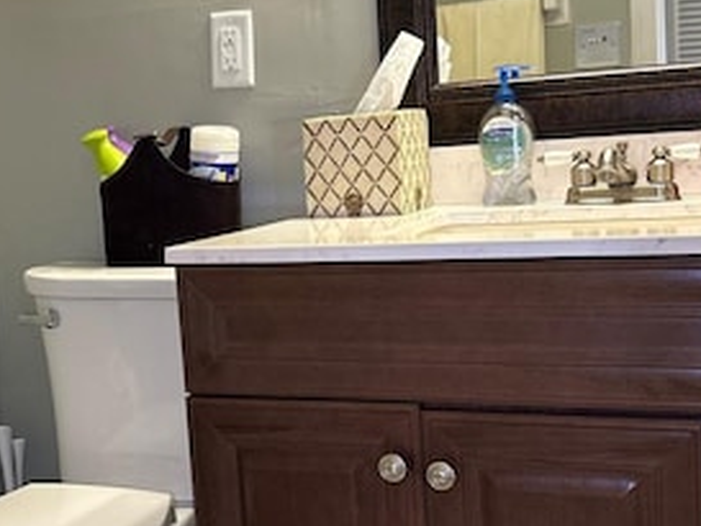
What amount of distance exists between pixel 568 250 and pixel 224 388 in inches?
17.2

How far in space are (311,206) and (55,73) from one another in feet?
1.94

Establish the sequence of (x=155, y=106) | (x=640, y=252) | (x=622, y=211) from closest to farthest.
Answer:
1. (x=640, y=252)
2. (x=622, y=211)
3. (x=155, y=106)

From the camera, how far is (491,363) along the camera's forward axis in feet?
4.20

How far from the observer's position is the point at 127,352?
1.74 metres

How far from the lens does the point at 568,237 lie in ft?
4.06

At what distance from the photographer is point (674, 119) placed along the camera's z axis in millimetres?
1650

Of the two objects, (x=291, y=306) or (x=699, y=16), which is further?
(x=699, y=16)

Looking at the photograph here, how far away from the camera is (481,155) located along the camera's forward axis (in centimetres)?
171

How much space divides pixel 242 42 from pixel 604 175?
598 mm

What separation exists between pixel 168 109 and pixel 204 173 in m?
0.20

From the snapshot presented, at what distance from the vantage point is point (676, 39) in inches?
64.5

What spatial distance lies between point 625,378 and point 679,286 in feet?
0.36

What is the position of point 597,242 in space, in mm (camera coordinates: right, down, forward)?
(247, -20, 1214)

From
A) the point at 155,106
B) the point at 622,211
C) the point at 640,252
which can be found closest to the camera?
the point at 640,252

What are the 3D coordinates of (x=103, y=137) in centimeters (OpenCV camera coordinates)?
(-39, -20, 181)

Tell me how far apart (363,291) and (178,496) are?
0.62 m

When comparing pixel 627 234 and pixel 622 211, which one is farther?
pixel 622 211

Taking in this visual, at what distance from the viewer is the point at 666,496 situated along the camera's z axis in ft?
4.06

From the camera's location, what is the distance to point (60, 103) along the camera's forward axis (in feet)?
6.51

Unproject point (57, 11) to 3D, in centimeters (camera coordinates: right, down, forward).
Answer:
(-50, -43, 196)

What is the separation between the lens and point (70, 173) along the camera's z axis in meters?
1.99

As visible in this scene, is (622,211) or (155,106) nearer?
(622,211)
